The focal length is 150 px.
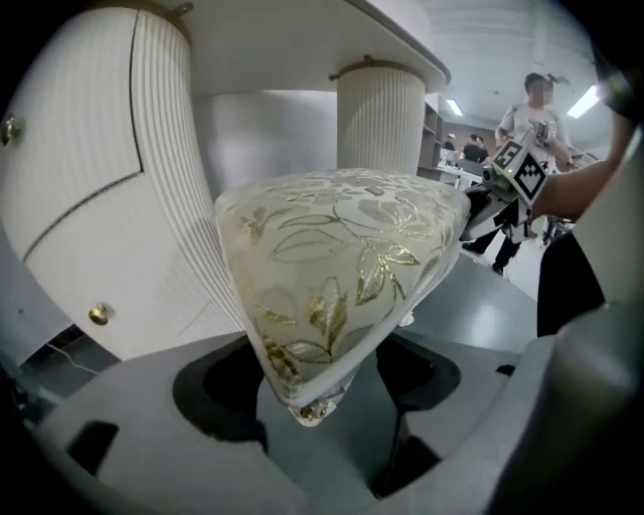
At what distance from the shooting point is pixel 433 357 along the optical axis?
0.150 feet
